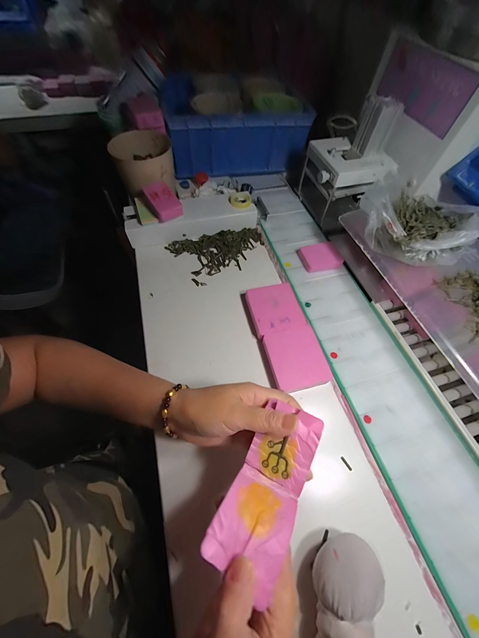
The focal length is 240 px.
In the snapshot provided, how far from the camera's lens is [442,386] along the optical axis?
1.187 feet

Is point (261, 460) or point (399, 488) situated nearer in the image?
point (261, 460)

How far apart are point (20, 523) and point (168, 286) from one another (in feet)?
1.095

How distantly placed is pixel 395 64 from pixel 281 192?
0.929 ft

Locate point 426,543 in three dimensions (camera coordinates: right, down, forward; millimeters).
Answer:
(205, 247, 265)

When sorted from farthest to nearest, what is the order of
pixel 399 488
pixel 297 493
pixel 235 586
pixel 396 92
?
pixel 396 92, pixel 399 488, pixel 297 493, pixel 235 586

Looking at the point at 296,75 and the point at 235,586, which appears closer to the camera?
the point at 235,586

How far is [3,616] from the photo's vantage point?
146 mm

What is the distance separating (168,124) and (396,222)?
45.1 centimetres

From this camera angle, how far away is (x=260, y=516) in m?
0.184

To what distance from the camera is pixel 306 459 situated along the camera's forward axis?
214 mm

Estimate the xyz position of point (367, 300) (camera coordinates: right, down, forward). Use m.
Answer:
(0.230, -0.034, 0.433)

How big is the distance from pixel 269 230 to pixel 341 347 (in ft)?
0.921

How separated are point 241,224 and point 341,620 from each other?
538 millimetres

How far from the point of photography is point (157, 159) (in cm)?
43.4

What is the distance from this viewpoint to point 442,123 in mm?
399

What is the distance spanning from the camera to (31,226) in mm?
775

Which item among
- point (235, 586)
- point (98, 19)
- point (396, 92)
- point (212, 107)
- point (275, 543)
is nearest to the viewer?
point (235, 586)

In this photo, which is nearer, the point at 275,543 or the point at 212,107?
the point at 275,543

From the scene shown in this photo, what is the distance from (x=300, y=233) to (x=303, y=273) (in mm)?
110

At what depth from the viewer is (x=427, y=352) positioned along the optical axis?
1.265 ft

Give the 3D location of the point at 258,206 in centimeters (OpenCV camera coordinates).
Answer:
(4.1, -24.8, 53.1)

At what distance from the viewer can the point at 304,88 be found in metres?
0.883
